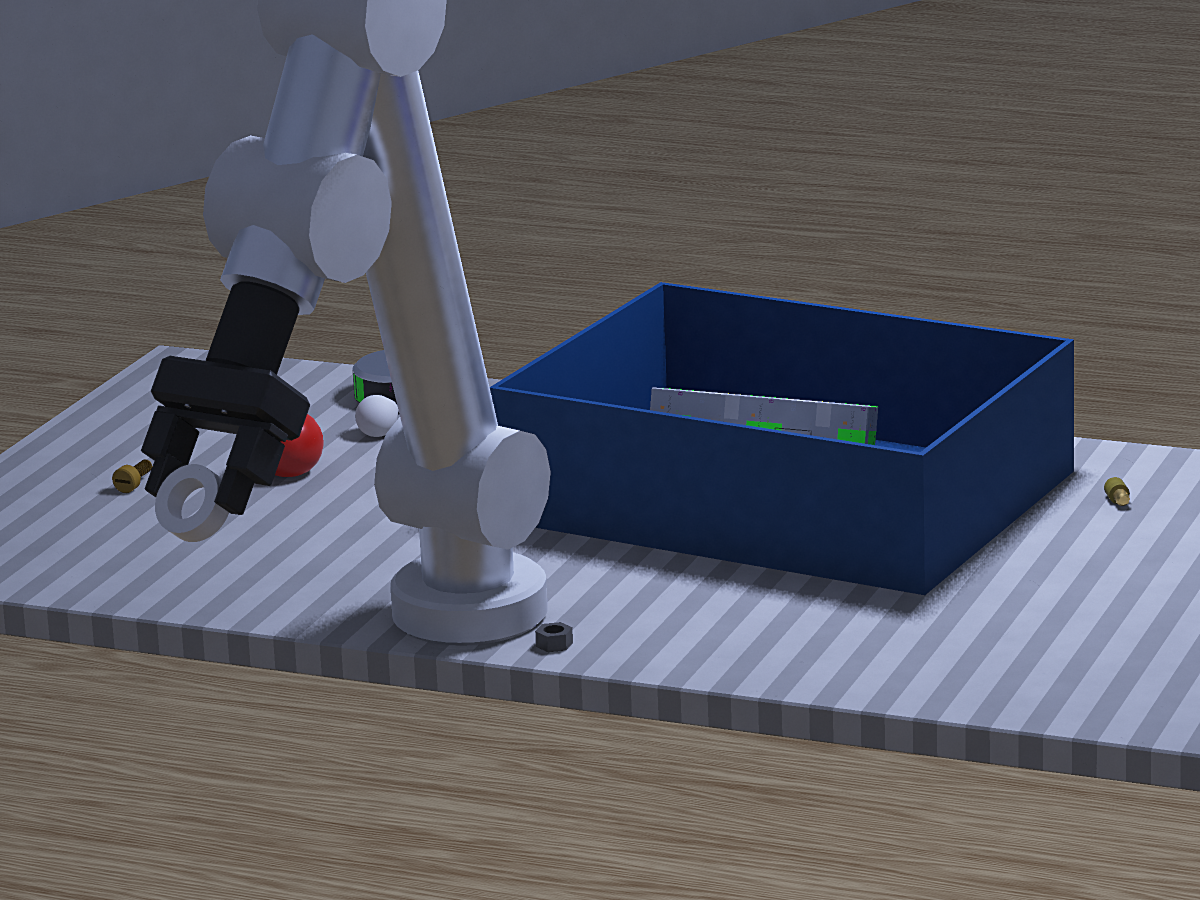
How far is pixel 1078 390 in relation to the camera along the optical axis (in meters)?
5.884

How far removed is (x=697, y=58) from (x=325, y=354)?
168.4 centimetres

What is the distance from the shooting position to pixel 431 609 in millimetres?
3240

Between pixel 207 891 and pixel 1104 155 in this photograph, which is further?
pixel 1104 155

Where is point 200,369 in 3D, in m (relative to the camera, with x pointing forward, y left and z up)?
(3.005, 0.291, 0.059)

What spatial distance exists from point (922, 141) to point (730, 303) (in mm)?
3462

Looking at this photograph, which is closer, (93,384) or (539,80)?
(93,384)

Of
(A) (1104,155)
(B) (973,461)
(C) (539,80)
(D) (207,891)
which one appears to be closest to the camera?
(B) (973,461)

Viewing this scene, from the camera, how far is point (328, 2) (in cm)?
299.7

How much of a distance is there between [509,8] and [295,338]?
51.47 inches

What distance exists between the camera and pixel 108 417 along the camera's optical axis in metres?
3.772

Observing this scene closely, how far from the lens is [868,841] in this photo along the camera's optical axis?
4561mm

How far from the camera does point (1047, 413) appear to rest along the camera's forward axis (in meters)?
3.477

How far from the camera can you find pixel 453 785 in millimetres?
4739

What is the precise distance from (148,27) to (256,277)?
3.959 meters

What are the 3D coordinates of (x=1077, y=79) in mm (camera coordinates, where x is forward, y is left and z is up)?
(7392, -855, 663)

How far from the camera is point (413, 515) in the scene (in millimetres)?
3245

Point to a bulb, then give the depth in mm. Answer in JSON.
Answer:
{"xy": [376, 415], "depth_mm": 3673}
